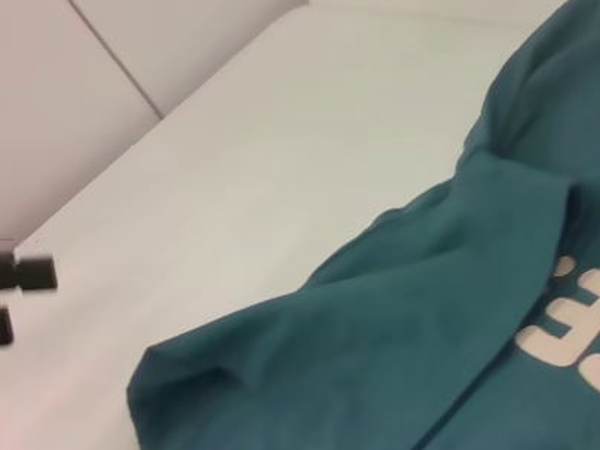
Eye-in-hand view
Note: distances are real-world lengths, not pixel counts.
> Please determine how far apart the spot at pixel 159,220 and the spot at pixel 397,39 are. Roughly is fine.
About 23 cm
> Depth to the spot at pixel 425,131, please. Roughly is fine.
About 59 cm
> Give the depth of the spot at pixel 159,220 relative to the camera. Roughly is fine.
About 71 cm
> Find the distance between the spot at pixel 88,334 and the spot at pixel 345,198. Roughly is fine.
About 21 cm
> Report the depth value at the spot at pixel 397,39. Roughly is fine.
About 71 cm
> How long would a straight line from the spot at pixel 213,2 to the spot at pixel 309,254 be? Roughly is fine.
About 41 cm
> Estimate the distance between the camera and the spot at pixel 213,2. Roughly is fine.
About 88 cm
